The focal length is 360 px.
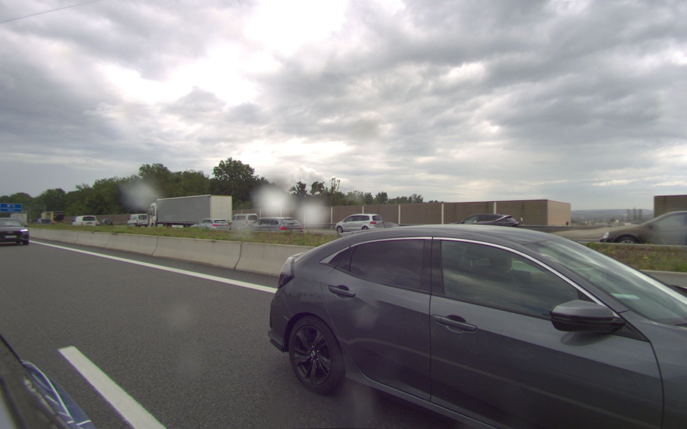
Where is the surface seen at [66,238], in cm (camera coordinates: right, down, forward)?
(-1837, 170, 2416)

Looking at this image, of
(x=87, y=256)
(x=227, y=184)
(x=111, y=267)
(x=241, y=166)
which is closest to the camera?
(x=111, y=267)

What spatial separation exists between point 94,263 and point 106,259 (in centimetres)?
159

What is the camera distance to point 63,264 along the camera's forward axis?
1252cm

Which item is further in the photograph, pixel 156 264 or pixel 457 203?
pixel 457 203

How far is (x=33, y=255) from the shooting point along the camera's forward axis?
16.1 m

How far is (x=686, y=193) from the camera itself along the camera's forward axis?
78.2ft

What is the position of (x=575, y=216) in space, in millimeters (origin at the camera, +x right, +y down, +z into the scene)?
(18657, 211, 28033)

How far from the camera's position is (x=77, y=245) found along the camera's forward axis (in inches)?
861

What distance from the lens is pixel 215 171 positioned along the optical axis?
7042cm

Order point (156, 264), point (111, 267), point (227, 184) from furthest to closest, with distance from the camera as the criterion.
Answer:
point (227, 184), point (156, 264), point (111, 267)

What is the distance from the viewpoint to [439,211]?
35600 millimetres

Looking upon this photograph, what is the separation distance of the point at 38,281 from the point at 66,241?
18558mm

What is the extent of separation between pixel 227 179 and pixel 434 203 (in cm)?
4761

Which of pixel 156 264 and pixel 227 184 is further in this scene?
pixel 227 184

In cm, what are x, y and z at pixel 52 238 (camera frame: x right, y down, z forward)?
(-2142, 187, 2677)

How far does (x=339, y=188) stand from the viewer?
180ft

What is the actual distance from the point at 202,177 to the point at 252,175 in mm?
12465

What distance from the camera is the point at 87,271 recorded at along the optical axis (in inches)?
421

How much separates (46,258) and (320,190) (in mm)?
42538

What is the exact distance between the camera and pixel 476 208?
1307 inches

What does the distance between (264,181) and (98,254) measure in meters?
59.6
